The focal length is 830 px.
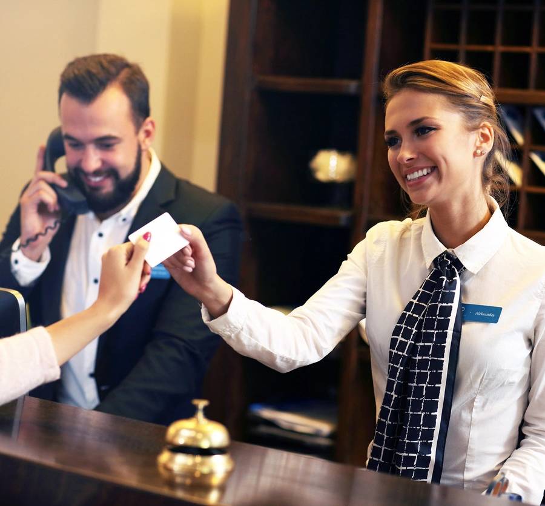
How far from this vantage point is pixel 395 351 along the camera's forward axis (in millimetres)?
1897

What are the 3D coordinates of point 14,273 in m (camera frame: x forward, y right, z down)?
(2.98, -0.93, 0.07)

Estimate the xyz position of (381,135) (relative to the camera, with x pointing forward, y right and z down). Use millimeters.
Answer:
(3150, 415, -450)

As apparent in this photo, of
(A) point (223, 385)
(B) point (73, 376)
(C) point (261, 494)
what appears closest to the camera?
(C) point (261, 494)

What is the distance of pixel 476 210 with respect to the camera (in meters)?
1.97

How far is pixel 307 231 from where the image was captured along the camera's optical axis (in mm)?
3787

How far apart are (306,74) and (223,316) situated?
2.02m

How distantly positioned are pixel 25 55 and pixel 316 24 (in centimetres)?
126

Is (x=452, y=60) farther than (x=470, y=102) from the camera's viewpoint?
Yes

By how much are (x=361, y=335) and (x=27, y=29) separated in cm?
173

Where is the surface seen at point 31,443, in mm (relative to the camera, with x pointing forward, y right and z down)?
(1358, -397, 314)

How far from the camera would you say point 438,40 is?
10.6 ft

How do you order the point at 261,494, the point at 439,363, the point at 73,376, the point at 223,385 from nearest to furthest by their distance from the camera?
the point at 261,494, the point at 439,363, the point at 73,376, the point at 223,385

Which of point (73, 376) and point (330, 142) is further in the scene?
point (330, 142)

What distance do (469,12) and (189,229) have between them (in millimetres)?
1887

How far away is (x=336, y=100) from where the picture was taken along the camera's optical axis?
375 centimetres

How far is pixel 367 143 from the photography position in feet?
10.3

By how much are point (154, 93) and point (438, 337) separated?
207 cm

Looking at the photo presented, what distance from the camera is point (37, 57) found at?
3.17 m

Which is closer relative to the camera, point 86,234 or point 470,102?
point 470,102

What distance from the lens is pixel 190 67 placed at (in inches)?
147

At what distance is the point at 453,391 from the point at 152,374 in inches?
47.9

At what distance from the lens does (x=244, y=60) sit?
3334 mm
